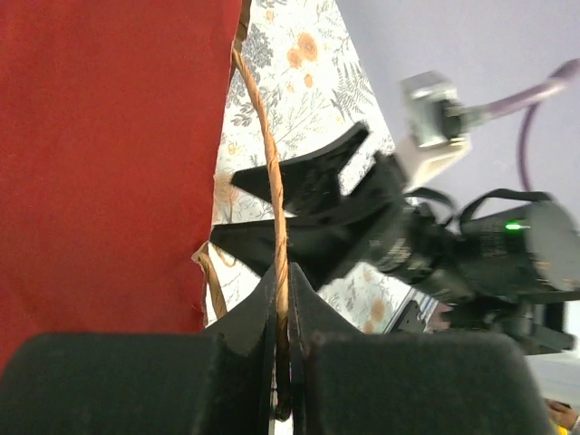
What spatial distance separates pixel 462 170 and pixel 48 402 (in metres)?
0.78

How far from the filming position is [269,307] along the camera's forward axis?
9.3 cm

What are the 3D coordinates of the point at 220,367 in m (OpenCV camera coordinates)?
(-0.007, 0.015, 0.036)

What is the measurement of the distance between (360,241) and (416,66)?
0.56 metres

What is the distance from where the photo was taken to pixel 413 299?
69.2 cm

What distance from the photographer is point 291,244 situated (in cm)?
21.9

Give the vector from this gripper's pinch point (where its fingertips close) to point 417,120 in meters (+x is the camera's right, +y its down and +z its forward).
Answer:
(0.081, -0.082, 0.068)

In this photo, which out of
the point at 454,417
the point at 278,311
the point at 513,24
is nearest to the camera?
the point at 454,417

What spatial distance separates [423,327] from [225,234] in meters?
0.59

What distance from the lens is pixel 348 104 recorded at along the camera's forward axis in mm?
605

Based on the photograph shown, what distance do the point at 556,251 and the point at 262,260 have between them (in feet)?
0.58

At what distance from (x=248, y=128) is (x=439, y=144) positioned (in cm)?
29.6

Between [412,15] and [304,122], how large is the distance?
288 mm

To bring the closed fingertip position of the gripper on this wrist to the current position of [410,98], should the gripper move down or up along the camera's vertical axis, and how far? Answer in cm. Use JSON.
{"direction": "up", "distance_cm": 9.5}

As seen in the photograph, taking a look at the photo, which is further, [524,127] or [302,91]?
[524,127]

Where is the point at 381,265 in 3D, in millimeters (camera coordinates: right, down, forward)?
(65, 31, 258)

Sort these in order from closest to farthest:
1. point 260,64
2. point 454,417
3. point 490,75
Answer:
point 454,417 → point 260,64 → point 490,75

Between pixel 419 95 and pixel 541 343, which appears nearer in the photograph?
pixel 419 95

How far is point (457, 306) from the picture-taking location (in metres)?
0.29

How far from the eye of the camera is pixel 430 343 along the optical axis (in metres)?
0.03

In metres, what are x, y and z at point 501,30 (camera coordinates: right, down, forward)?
(0.326, -0.300, 0.543)

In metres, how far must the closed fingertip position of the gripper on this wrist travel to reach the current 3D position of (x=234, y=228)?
0.09

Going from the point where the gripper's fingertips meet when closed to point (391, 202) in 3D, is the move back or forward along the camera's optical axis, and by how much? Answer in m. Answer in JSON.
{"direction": "forward", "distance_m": 0.044}

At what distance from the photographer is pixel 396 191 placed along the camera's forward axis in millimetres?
203

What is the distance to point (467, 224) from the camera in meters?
0.25

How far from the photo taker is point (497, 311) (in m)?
0.27
